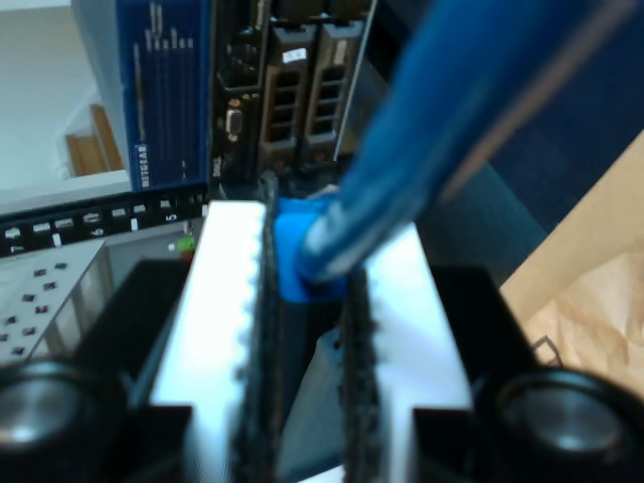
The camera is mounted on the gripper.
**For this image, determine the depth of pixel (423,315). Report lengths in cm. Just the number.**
8.3

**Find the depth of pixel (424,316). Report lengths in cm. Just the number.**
8.3

